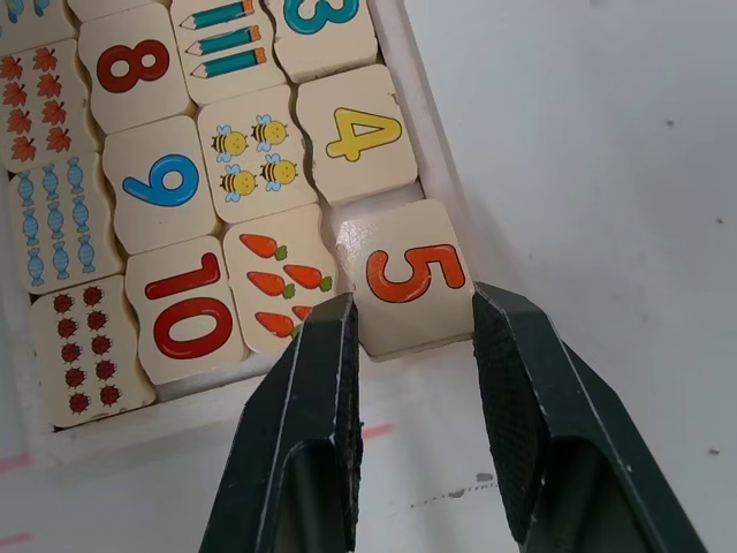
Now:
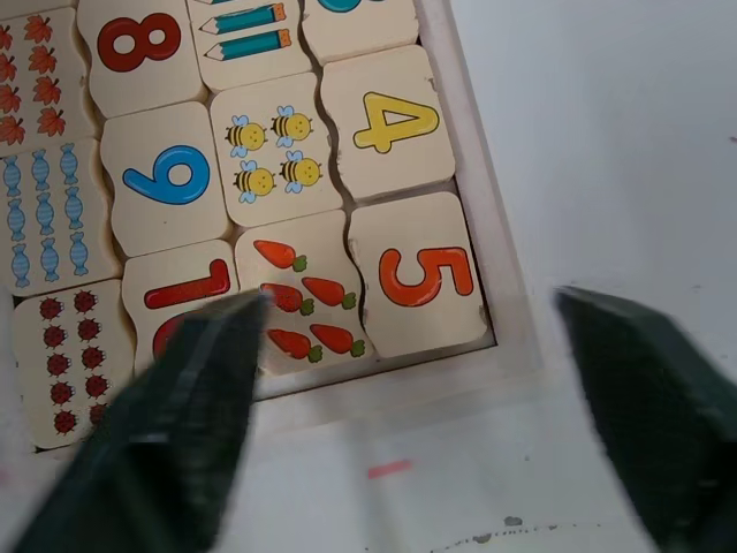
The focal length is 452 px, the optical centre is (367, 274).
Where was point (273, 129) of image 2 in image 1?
[253, 136]
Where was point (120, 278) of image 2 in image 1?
[123, 273]
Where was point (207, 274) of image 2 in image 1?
[199, 267]
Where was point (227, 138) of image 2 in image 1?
[213, 146]
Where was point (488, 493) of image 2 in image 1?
[459, 452]
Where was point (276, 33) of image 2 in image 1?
[253, 52]
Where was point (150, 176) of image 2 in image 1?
[146, 183]
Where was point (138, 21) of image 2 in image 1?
[132, 47]
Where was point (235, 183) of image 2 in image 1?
[221, 185]
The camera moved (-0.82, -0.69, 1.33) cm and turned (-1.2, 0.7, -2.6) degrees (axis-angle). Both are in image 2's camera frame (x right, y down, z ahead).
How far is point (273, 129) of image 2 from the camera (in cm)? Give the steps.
Same point in image 1: (253, 136)
Lens distortion: small
Corrected for the turn = (253, 136) rotated by (1.2, -0.7, 2.6) degrees = (253, 120)
Disparity in x = 253 - 273 = -20 px
Pixels from centre = 253 - 367 = -114 px
Depth = (focal length * move right - pixels from centre * move ahead) / disparity = (452 * (-0.82) - (-114) * 1.33) / (-20) = (-370.64 - (-151.62)) / (-20) = -219.02 / (-20) = 11.0 cm
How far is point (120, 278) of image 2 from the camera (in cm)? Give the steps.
Same point in image 1: (123, 273)
Lens distortion: small
Corrected for the turn = (123, 273) rotated by (1.2, -0.7, 2.6) degrees = (116, 252)
Disparity in y = 252 - 278 = -26 px
Pixels from centre = 252 - 274 = -22 px
Depth = (focal length * move down - pixels from centre * move ahead) / disparity = (452 * (-0.69) - (-22) * 1.33) / (-26) = (-311.88 - (-29.26)) / (-26) = -282.62 / (-26) = 10.9 cm
